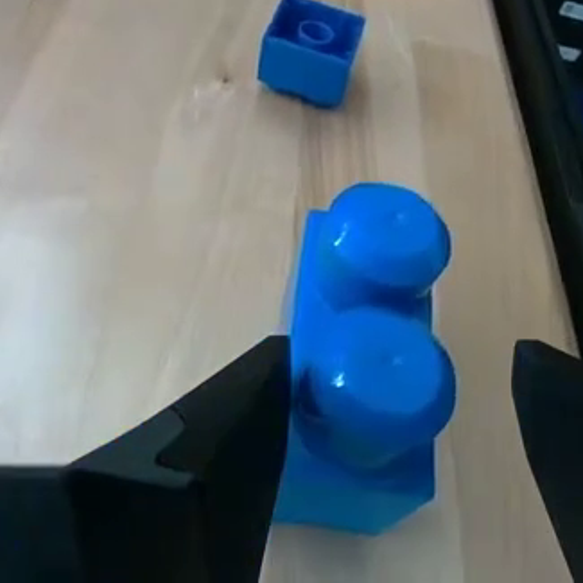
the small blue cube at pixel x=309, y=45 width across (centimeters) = 3.3
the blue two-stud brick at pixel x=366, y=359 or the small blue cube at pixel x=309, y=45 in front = blue two-stud brick
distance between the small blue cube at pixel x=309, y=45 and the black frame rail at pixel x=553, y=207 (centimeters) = 10.9
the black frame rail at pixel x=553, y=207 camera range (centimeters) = 22.2
